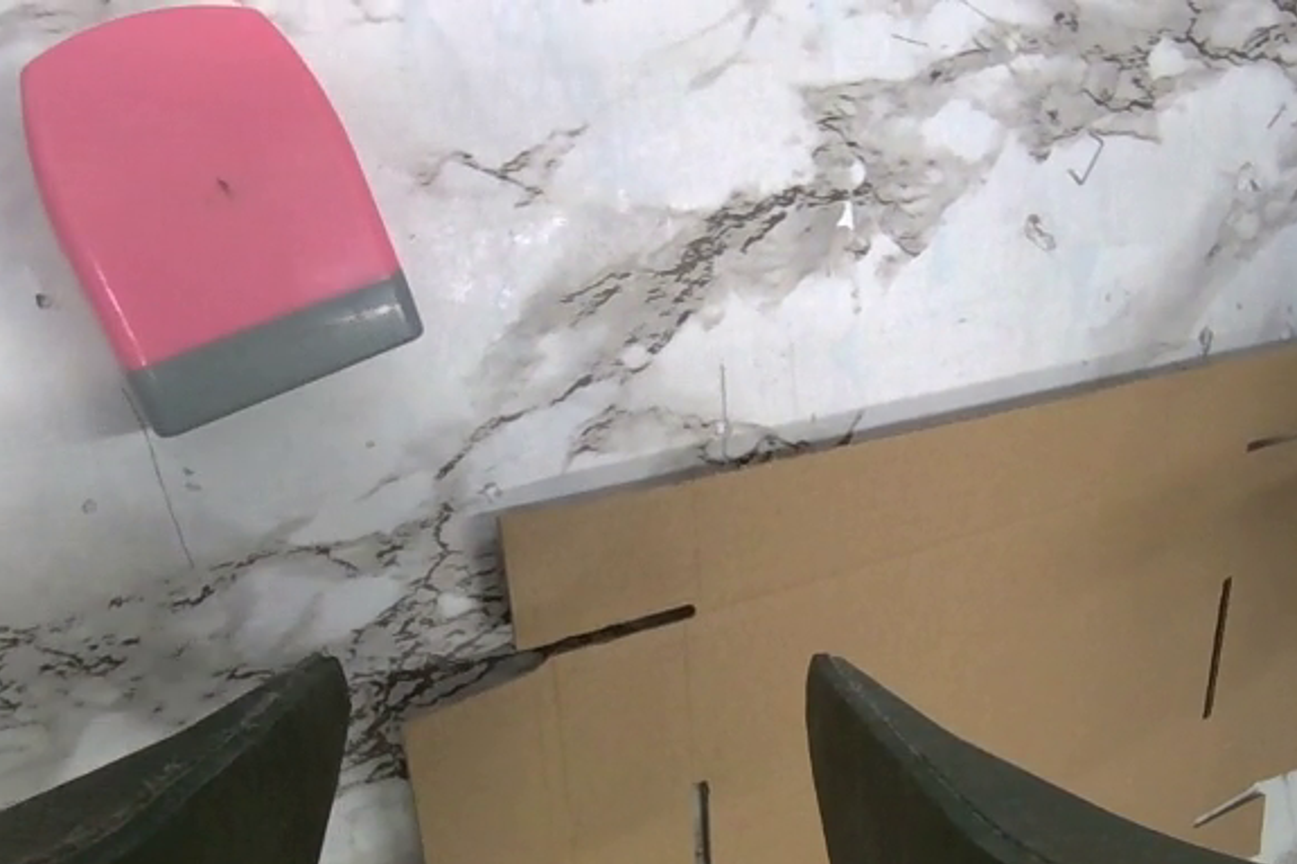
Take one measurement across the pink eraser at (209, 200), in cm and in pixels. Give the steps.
Actual span ≈ 4.1 cm
Opposite edges: (71, 259), (348, 143)
Span in the image = √((348 − 71)² + (259 − 143)²) = 300 px
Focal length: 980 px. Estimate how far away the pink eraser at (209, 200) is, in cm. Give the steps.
Distance = focal length × actual span ÷ span in the image = 980 × 4.1 ÷ 300 = 13.4 cm
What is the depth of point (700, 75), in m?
0.188
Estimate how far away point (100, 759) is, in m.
0.163
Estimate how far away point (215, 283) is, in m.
0.136
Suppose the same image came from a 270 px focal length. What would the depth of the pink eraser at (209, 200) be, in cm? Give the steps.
Distance = focal length × actual span ÷ span in the image = 270 × 4.1 ÷ 300 = 3.7 cm
